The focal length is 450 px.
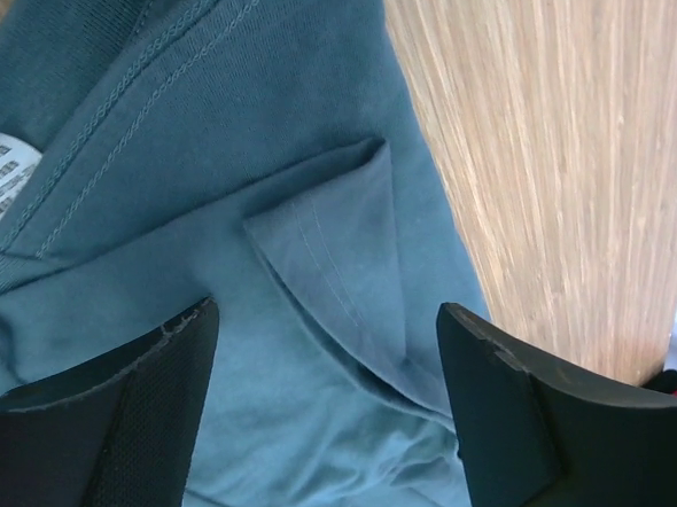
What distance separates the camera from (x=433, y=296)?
216mm

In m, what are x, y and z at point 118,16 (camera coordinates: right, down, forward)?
(-0.049, -0.053, 0.101)

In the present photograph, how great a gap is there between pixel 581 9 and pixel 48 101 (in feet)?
0.663

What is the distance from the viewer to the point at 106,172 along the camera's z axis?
0.358 feet

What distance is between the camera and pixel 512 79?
0.187m

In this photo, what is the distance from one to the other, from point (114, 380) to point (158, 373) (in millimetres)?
16

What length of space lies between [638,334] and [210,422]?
0.444 metres

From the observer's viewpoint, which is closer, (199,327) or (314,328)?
(199,327)

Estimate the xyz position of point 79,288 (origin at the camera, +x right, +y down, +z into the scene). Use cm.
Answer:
(-6.8, 0.9, 11.8)

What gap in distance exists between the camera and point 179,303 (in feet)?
0.452

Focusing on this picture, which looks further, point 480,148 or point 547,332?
point 547,332

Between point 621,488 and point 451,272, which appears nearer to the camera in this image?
point 621,488

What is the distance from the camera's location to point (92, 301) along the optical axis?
12.1cm

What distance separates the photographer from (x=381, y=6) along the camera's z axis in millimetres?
122

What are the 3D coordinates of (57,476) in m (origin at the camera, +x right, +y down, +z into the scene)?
(-0.039, 0.031, 0.062)

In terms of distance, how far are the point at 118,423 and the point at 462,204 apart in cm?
17.0

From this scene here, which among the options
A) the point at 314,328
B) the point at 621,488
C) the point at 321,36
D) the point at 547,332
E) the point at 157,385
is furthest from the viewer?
the point at 547,332

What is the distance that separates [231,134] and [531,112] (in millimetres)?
146

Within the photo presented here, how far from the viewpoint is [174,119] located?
0.365 ft

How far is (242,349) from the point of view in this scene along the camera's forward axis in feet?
0.545

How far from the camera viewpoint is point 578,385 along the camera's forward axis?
7.9cm

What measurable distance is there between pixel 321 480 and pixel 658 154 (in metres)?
0.286

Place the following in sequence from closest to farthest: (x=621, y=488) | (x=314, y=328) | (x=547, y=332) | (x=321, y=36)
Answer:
1. (x=621, y=488)
2. (x=321, y=36)
3. (x=314, y=328)
4. (x=547, y=332)
